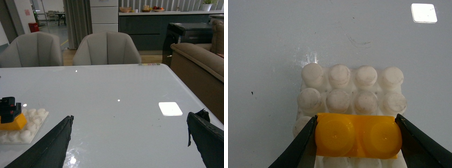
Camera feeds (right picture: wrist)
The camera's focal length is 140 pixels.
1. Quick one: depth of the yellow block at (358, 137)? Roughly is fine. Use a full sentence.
The z-distance from the camera to the yellow block at (358, 137) is 9 centimeters.
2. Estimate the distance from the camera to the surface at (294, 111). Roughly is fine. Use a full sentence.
The distance between the lens and the surface at (294, 111) is 17 centimeters.
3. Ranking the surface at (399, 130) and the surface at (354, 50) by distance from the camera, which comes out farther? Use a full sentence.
Of the surface at (399, 130) and the surface at (354, 50), the one sitting further away is the surface at (354, 50).
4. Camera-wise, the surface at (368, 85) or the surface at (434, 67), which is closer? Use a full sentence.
Looking at the surface at (368, 85) and the surface at (434, 67), the camera sits closer to the surface at (368, 85).
